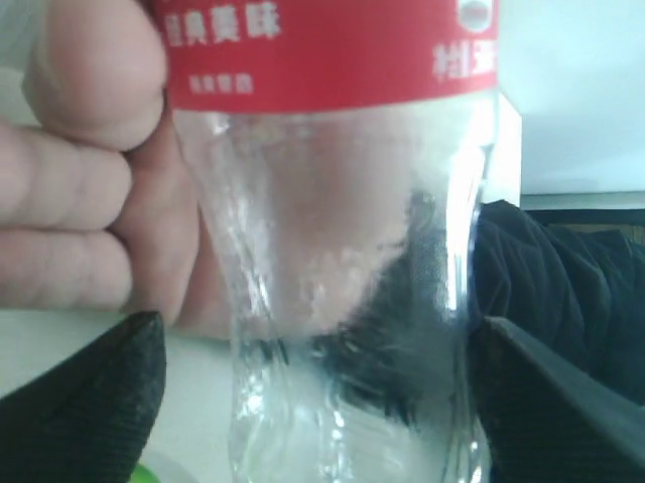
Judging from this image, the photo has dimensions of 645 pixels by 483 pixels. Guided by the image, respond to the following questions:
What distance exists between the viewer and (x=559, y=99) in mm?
581

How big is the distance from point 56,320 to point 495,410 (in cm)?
13.2

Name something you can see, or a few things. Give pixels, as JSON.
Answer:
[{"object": "clear red-labelled bottle", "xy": [343, 201]}]

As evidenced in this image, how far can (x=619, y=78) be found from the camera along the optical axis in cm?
51.9

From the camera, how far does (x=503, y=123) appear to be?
22.24 inches

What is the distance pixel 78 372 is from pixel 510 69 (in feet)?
1.717

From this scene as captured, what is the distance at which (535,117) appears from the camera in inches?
25.17

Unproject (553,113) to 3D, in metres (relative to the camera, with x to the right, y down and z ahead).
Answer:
(0.290, -0.132, 0.624)

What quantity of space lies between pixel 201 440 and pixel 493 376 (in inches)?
5.59

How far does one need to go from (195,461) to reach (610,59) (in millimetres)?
499

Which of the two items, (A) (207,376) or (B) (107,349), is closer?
(B) (107,349)

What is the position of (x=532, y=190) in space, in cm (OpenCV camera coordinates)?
(44.2, -5.9, 104.2)

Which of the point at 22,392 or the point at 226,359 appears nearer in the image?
the point at 22,392

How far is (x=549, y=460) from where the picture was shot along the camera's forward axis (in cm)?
8.7

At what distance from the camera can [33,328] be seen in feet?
0.505

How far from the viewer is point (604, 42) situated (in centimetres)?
45.1

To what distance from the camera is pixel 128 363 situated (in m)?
0.098

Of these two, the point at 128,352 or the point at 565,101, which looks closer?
the point at 128,352
